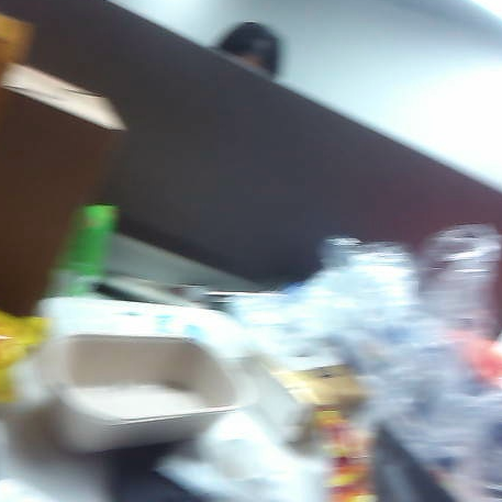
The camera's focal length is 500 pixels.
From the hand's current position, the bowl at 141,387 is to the left.
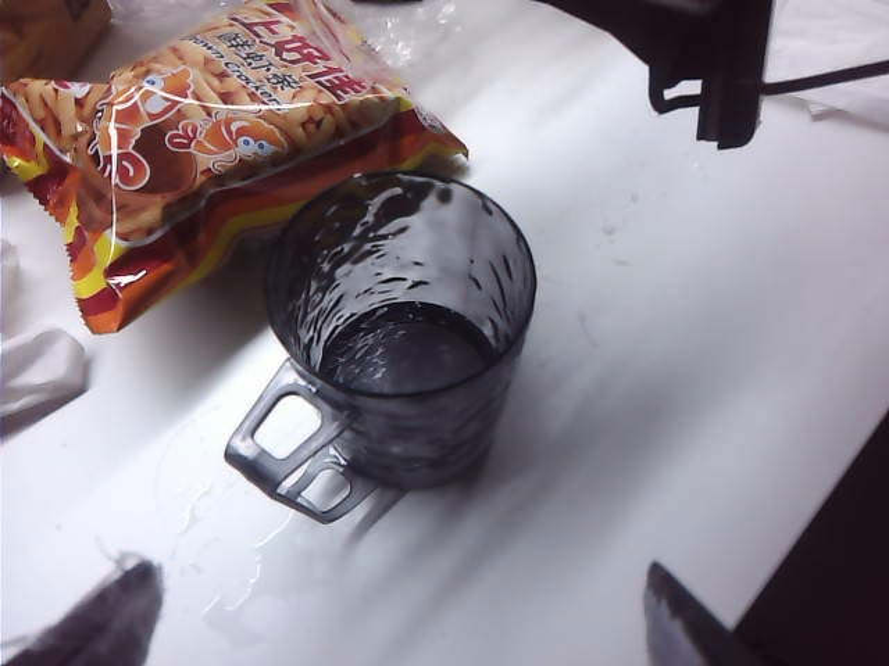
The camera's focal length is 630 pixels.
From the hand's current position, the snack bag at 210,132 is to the left.
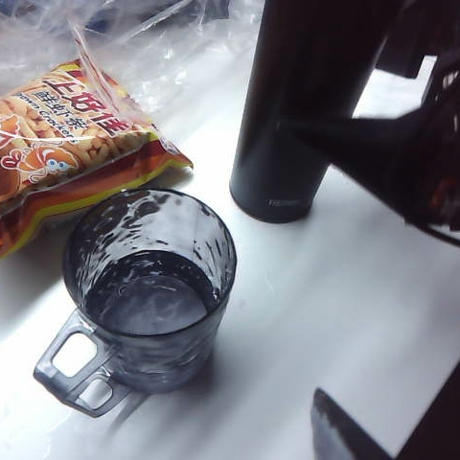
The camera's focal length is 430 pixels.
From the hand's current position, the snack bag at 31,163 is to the left.
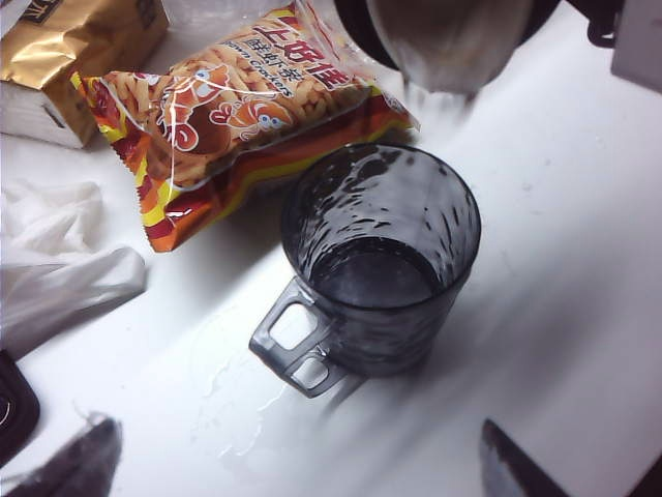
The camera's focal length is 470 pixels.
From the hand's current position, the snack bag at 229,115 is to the left.
